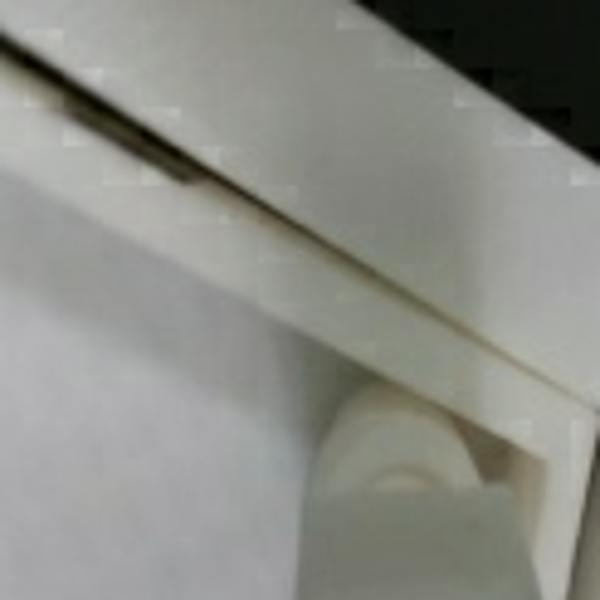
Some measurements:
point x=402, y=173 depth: 12 cm
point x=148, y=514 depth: 15 cm
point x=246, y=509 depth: 15 cm
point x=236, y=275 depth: 12 cm
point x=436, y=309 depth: 12 cm
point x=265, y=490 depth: 15 cm
